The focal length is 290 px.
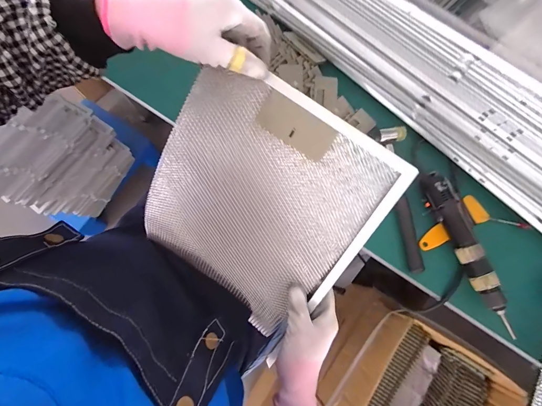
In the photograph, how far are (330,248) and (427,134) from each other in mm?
300

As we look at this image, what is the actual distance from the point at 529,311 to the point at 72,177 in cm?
109.3

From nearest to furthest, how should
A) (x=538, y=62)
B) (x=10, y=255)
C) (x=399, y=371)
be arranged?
(x=10, y=255)
(x=538, y=62)
(x=399, y=371)

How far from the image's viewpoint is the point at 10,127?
583mm

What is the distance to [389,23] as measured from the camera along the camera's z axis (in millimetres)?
506

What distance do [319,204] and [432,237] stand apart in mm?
259

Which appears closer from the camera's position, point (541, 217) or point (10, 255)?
point (10, 255)

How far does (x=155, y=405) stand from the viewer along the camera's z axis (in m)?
0.224

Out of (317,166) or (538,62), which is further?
(538,62)

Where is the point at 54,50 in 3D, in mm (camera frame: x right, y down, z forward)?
(-192, -136, 262)

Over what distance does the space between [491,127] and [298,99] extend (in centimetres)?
35.8

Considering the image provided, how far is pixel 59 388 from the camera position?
7.66 inches

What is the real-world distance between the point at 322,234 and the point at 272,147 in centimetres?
11.8

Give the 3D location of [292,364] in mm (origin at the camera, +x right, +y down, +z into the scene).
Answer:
(26, 196, 357)

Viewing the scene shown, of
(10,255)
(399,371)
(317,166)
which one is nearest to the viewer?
(10,255)

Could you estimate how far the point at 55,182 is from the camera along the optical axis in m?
0.822

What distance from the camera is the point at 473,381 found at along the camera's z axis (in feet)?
1.954

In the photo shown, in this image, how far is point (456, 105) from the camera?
1.602ft

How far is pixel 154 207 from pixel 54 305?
0.656 feet

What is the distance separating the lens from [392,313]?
2.004ft

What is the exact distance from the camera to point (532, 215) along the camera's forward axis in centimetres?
46.0

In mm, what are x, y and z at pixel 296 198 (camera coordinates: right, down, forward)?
(30, -5, 347)
